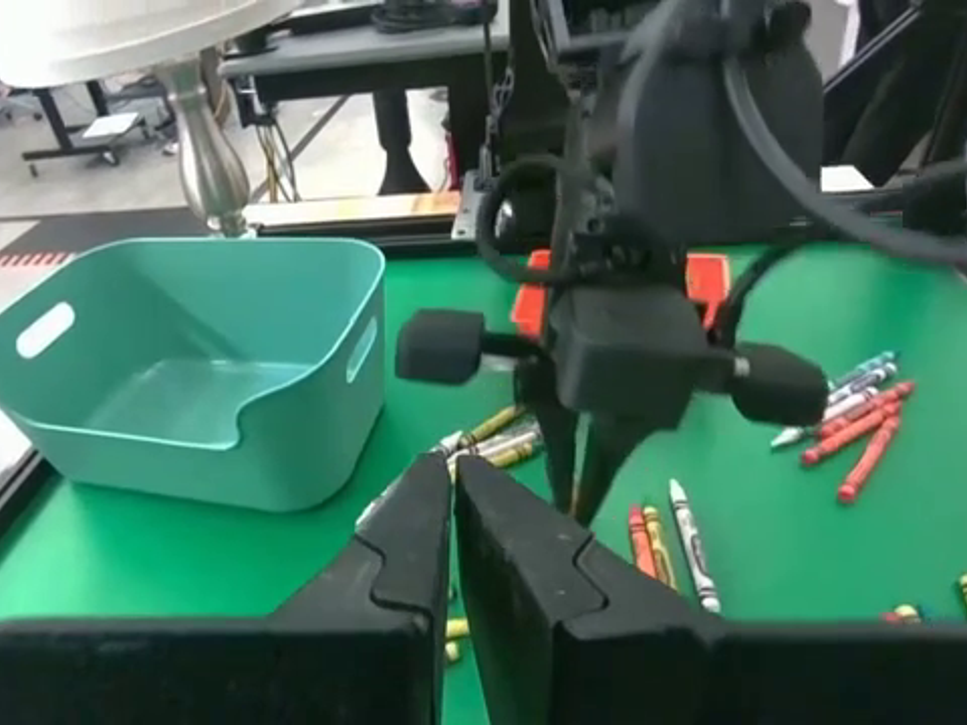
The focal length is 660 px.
> Compared with the yellow crayon located at (649,510), which side is the orange-red crayon located at (863,470) on in the image, left or right? Return JSON.
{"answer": "right"}
> Down or up in the image: which way moves the gripper toward the yellow crayon located at (649,510)? Return JSON.
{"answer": "down"}
> Would the fingertips overshoot the yellow crayon located at (649,510) if the gripper advanced 40cm? Return JSON.
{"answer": true}
